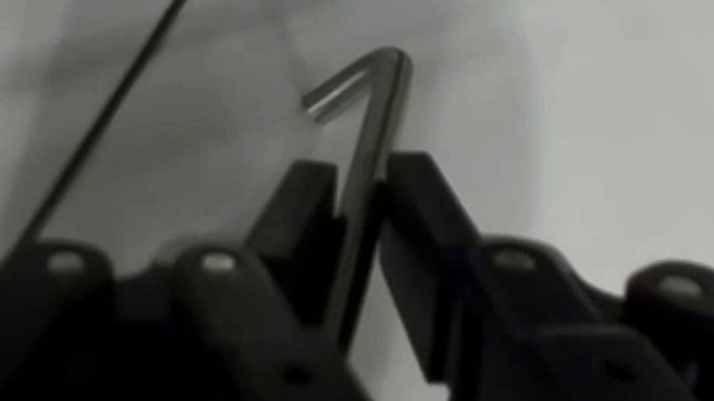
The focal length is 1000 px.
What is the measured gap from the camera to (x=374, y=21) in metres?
0.272

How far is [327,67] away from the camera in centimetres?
24.3

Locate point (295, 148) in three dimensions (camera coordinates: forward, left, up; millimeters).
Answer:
(216, 13, 11)

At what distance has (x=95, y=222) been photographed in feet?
0.537

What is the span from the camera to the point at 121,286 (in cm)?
12.0

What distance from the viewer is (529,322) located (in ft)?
0.387

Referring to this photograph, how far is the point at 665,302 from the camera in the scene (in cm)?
12.7

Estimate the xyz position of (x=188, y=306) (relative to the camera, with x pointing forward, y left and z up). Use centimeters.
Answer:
(11.4, 1.9, -1.2)

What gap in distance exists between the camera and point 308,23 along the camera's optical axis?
0.802ft

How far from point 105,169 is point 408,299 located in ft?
0.187

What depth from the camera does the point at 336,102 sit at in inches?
9.12

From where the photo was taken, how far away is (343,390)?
9.9cm

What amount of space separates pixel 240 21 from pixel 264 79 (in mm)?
15

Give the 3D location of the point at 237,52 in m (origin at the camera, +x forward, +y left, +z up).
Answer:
(0.216, 0.026, 0.032)
